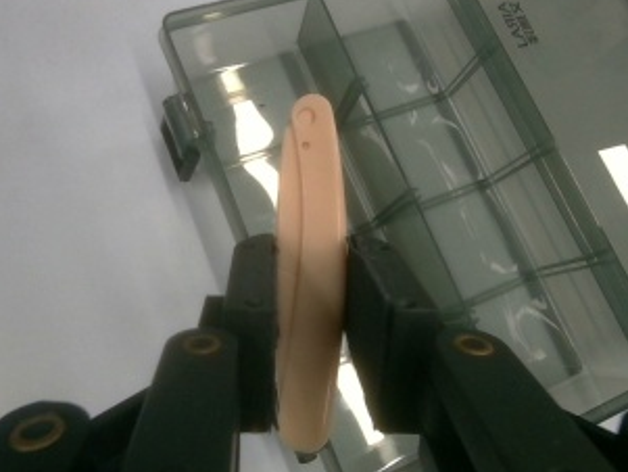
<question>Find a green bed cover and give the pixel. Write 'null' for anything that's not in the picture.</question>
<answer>null</answer>
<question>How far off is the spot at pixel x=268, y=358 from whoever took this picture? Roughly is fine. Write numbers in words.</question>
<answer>three inches</answer>
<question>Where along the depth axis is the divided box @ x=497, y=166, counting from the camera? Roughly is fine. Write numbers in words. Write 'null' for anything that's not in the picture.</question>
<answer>nine inches</answer>
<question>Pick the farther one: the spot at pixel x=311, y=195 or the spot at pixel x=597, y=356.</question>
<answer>the spot at pixel x=597, y=356</answer>
